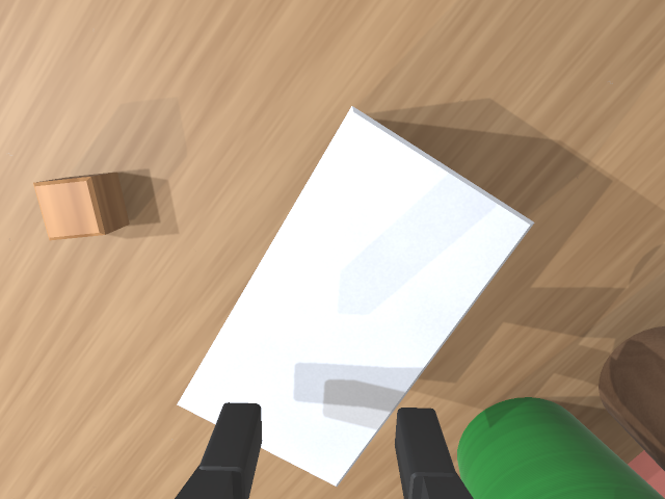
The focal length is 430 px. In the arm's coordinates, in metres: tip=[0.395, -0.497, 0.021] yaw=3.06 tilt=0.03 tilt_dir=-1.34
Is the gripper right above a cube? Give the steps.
Cube: at (82, 206)
Going straight down, the gripper lands at: (330, 383)
Error right in the picture ~ -0.089 m
Error up in the picture ~ 0.039 m
Picture right, in the arm's axes = (cos(yaw), sin(yaw)) = (cos(3.06), sin(3.06)) = (-0.997, 0.082)
Picture up, in the arm's axes = (-sin(yaw), cos(yaw)) = (-0.082, -0.997)
Move = error right * picture right + error up * picture up = -0.089 * (-0.997, 0.082) + 0.039 * (-0.082, -0.997) = (0.086, -0.046) m
Goal = tip + move = (0.395, -0.497) + (0.086, -0.046) = (0.481, -0.543) m
Distance to move = sqrt(0.086**2 + (-0.046)**2) = 0.098 m
Lined up (within 0.02 m)? 0.098 >= 0.02, so no
